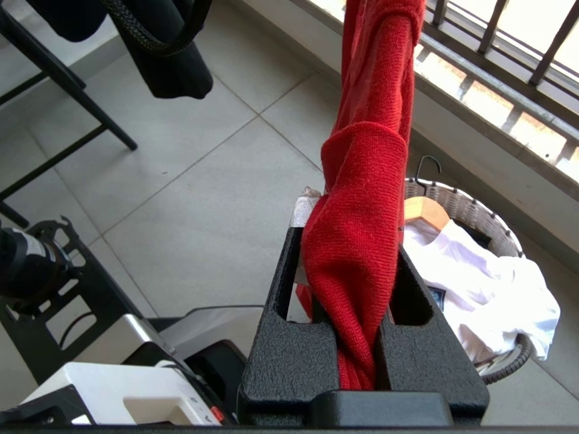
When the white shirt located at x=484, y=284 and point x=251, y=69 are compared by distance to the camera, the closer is the white shirt located at x=484, y=284.
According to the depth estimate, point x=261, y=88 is 1.257 meters from the camera.
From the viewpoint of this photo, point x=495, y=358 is 0.551 meters away.
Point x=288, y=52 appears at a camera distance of 1.297 meters.
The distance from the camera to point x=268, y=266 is 1.011 meters.
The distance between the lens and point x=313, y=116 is 1.165 meters.
